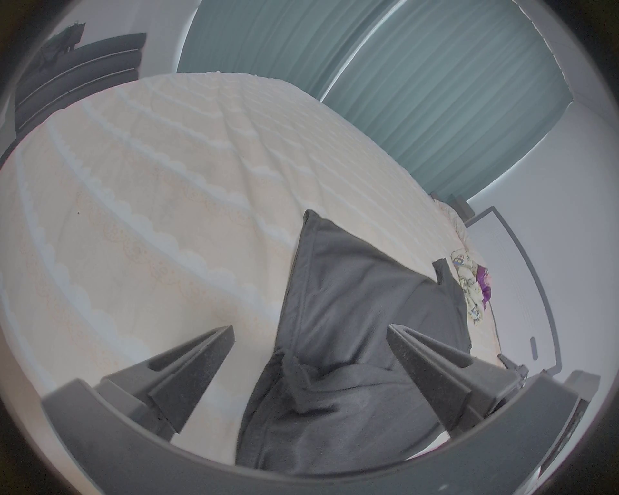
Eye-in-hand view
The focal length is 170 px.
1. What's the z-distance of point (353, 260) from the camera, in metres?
0.206 m
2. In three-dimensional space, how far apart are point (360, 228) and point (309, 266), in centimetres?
15.1 cm
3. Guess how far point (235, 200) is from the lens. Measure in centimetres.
16.6 cm
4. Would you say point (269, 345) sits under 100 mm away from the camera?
No
